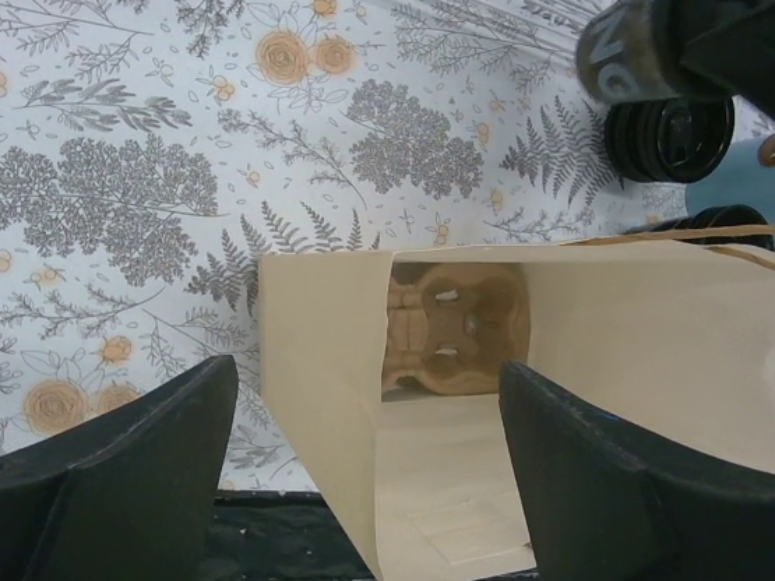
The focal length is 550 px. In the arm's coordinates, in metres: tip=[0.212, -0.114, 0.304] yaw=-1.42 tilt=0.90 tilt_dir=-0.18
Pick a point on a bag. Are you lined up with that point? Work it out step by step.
Bag: pixel (696, 342)
Where the gripper would land if lowered straight down: (225, 315)
Gap right in the picture ≈ 0.220 m
Gap up in the picture ≈ -0.006 m
Picture right, in the arm's axes = (cos(yaw), sin(yaw)) = (cos(-1.42), sin(-1.42)) = (0.150, -0.989)
Picture up, in the arm's axes = (-sin(yaw), cos(yaw)) = (0.989, 0.150)
Move = gap right × picture right + gap up × picture up = 0.220 × (0.150, -0.989) + (-0.006) × (0.989, 0.150) = (0.027, -0.218) m
New position = tip + move = (0.212, -0.114) + (0.027, -0.218) = (0.239, -0.332) m
Length of the move = √(0.027² + (-0.218)²) = 0.220 m
Lined up (within 0.02 m)? 0.220 ≥ 0.02, so no
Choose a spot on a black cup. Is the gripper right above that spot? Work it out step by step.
Black cup: pixel (708, 217)
Where the gripper would land if lowered straight down: (225, 315)
Gap right in the picture ≈ 0.357 m
Gap up in the picture ≈ 0.079 m
Picture right, in the arm's axes = (cos(yaw), sin(yaw)) = (cos(-1.42), sin(-1.42)) = (0.150, -0.989)
Picture up, in the arm's axes = (-sin(yaw), cos(yaw)) = (0.989, 0.150)
Move = gap right × picture right + gap up × picture up = 0.357 × (0.150, -0.989) + 0.079 × (0.989, 0.150) = (0.132, -0.341) m
New position = tip + move = (0.212, -0.114) + (0.132, -0.341) = (0.344, -0.455) m
Length of the move = √(0.132² + (-0.341)²) = 0.366 m
Lined up (within 0.02 m)? 0.366 ≥ 0.02, so no
